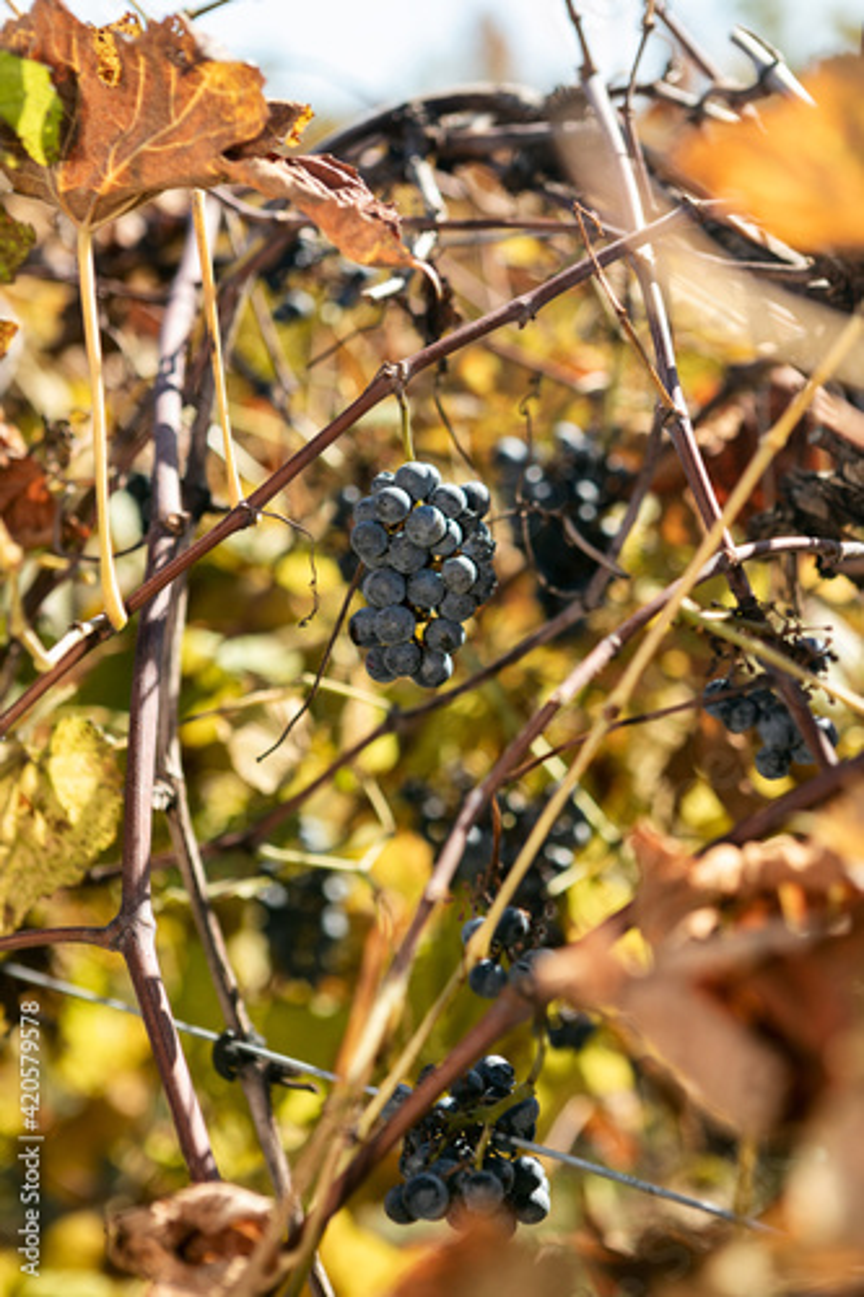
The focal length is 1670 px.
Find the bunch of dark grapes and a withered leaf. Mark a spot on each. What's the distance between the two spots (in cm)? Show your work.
Bunch of dark grapes: pixel (419, 571), depth ≈ 69.0 cm
Withered leaf: pixel (330, 203), depth ≈ 65.6 cm
Gap across the image ≈ 14.7 cm
Depth gap = 69.0 - 65.6 = 3.4 cm
Total distance = √(gap across the image² + depth gap²) = √(14.7² + 3.4²) = 15.1 cm
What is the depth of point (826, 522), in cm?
81.1
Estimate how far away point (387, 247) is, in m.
0.669
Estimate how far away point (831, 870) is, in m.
0.512
